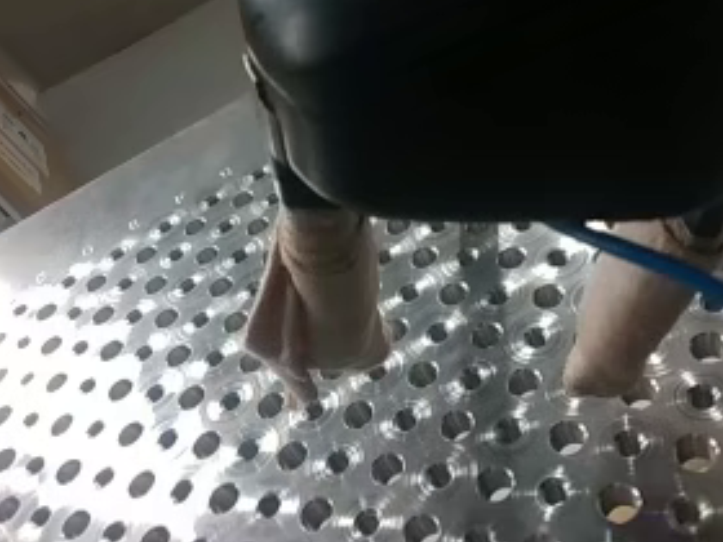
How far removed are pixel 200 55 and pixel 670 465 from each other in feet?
6.92

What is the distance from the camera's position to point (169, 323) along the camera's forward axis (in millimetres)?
264

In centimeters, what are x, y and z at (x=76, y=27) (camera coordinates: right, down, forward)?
(-78.2, -67.3, 229.5)

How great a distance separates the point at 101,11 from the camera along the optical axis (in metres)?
2.29

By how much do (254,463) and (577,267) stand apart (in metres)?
0.10

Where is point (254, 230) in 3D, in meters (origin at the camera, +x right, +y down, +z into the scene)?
(-0.037, -0.014, 0.282)

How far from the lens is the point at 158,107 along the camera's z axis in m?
2.00

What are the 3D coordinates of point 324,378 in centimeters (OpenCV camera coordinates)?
(-1.0, 3.0, 22.1)

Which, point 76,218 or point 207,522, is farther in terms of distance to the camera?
point 76,218

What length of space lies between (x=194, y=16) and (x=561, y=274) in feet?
7.53

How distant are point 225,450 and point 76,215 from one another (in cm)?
16.1

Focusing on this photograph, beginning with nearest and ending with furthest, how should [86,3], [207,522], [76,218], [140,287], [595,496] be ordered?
[595,496]
[207,522]
[140,287]
[76,218]
[86,3]

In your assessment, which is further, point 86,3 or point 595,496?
point 86,3

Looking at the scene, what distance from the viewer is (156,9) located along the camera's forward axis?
7.682ft

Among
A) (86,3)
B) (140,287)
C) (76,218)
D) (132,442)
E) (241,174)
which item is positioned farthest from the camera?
(86,3)

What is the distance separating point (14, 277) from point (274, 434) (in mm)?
161

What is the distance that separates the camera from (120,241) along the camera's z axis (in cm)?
31.0

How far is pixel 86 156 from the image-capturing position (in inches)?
76.70

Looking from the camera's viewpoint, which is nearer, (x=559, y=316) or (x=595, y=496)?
(x=595, y=496)

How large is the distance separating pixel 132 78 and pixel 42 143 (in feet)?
1.58

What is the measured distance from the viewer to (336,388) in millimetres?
215

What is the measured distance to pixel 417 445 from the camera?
0.628 feet

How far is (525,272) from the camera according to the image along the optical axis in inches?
8.53
